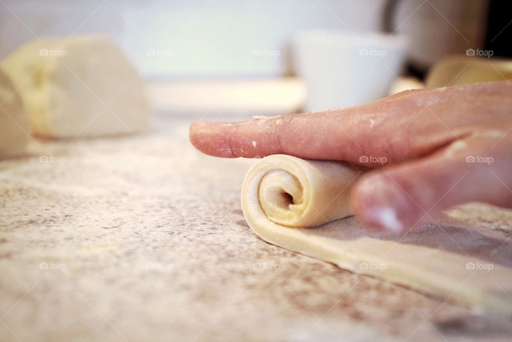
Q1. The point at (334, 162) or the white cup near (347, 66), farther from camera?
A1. The white cup near (347, 66).

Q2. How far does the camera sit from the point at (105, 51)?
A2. Approximately 42.9 centimeters.

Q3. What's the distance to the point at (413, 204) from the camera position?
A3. Approximately 20.4 centimeters.

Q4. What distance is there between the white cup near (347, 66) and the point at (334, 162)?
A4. Approximately 29.3 centimeters.

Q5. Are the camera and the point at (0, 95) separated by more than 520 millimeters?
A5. No.

